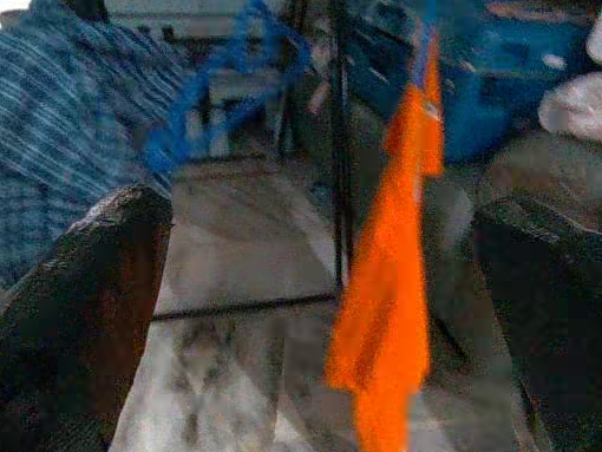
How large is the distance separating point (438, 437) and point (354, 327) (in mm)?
489

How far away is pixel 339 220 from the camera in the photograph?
102.6 centimetres

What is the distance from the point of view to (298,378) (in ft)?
3.057

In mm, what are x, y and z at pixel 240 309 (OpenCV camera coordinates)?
(-131, 178, 1025)

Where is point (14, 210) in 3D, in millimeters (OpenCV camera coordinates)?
(-283, -15, 460)

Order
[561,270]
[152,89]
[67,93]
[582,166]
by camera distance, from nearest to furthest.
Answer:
1. [561,270]
2. [67,93]
3. [152,89]
4. [582,166]

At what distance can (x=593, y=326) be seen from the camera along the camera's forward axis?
0.227 feet

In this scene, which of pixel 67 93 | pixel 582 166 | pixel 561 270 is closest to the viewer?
pixel 561 270

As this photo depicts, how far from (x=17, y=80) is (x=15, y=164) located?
77mm

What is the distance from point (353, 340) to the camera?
19.19 inches

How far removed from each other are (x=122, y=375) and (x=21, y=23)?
442 mm

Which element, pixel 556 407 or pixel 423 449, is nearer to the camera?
pixel 556 407

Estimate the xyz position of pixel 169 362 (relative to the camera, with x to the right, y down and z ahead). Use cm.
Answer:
(-25.9, 26.9, 94.3)

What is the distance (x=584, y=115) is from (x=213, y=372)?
29.99 inches

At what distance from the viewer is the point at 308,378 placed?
933 mm

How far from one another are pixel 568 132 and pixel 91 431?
76.4 cm

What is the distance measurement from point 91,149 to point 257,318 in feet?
2.151

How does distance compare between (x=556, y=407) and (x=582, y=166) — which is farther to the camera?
(x=582, y=166)

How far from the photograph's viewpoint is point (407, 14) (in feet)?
2.807

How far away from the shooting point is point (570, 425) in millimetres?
77

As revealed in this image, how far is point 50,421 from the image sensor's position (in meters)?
0.063

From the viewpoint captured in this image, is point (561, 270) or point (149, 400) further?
point (149, 400)

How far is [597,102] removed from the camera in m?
0.649
